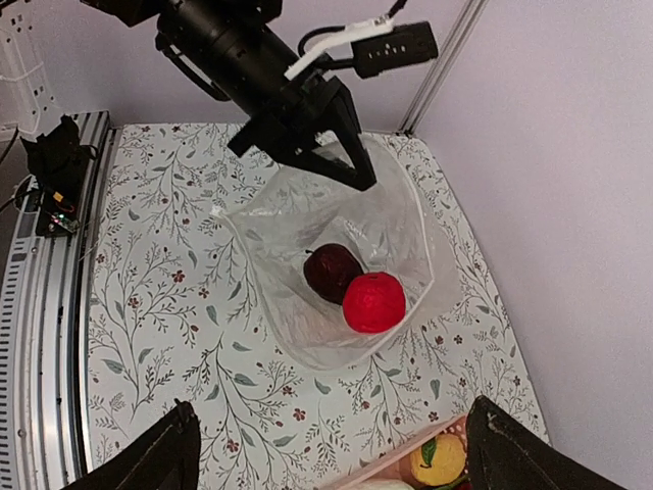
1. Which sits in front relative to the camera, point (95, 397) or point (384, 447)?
The closer one is point (95, 397).
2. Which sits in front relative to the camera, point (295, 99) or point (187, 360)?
The closer one is point (295, 99).
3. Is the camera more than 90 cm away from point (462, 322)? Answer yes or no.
no
